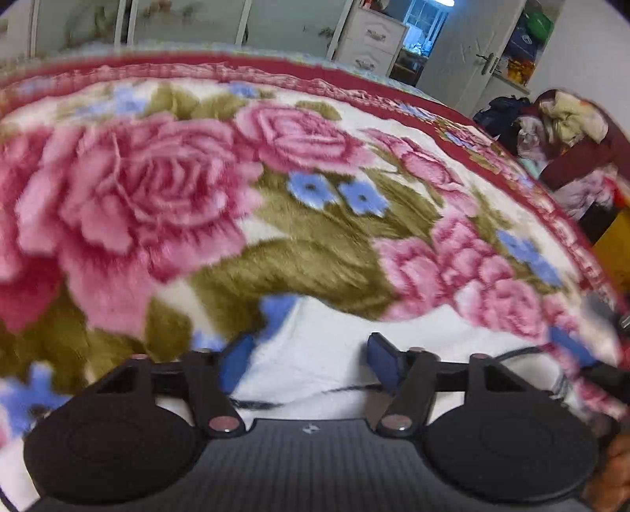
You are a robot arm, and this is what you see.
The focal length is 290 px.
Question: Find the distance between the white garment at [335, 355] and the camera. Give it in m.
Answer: 0.149 m

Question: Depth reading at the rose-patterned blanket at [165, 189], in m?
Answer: 0.211 m

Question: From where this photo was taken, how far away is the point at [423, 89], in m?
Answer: 2.393 m

